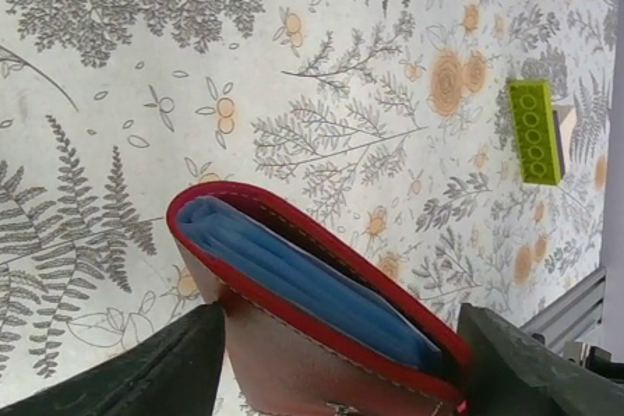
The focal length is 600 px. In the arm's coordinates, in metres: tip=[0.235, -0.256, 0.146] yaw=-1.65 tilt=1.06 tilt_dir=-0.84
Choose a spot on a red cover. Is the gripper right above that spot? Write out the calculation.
Red cover: at (310, 373)
Going straight down, the gripper lands at: (75, 249)
Gap right in the picture ≈ -0.010 m, ignoring height (the point only appears right of the landing spot because of the viewpoint)
Gap up in the picture ≈ -0.012 m
Picture right, in the arm's axes = (cos(yaw), sin(yaw)) = (cos(-1.65), sin(-1.65)) = (-0.079, -0.997)
Picture up, in the arm's axes = (-sin(yaw), cos(yaw)) = (0.997, -0.079)
Move = gap right × picture right + gap up × picture up = -0.010 × (-0.079, -0.997) + (-0.012) × (0.997, -0.079) = (-0.011, 0.011) m
Goal = tip + move = (0.235, -0.256) + (-0.011, 0.011) = (0.224, -0.245) m
Distance to move = √((-0.011)² + 0.011²) = 0.016 m
Lined up (within 0.02 m)? 0.016 < 0.02, so yes
